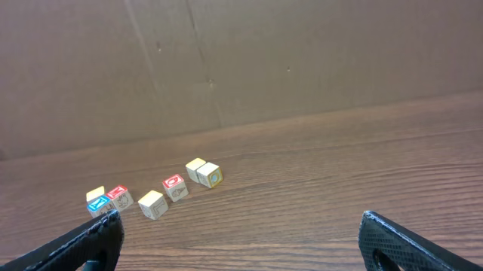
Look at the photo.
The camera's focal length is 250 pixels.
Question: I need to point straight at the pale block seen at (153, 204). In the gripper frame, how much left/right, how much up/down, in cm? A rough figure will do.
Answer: The gripper should go 13 centimetres left and 18 centimetres down.

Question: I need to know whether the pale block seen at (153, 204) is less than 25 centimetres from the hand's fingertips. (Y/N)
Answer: N

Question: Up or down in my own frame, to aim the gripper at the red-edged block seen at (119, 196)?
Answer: It's down.

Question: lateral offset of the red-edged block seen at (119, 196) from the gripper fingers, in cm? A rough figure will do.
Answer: 21 centimetres left or so.

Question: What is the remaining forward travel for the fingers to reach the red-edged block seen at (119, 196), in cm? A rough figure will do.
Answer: Approx. 26 centimetres.

